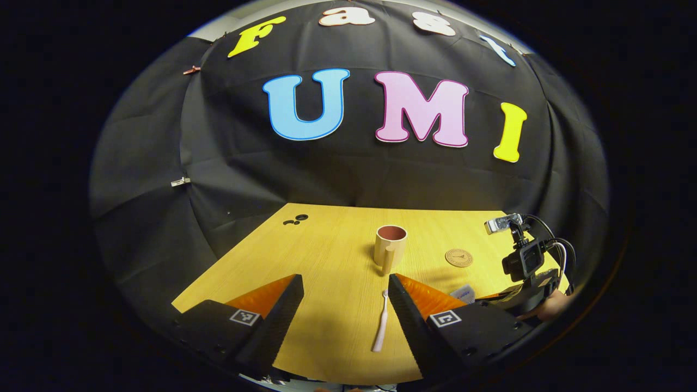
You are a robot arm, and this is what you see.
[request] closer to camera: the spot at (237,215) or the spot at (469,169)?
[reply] the spot at (469,169)
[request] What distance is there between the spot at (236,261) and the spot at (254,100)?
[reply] 25.8 inches
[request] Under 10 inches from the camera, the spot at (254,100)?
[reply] no
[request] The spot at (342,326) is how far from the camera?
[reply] 9.7 inches
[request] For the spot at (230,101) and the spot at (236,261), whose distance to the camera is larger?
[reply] the spot at (230,101)
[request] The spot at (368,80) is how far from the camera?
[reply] 17.8 inches
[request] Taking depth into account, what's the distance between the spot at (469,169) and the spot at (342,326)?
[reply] 28.5 inches
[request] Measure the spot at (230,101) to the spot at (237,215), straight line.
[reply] 23.5 inches
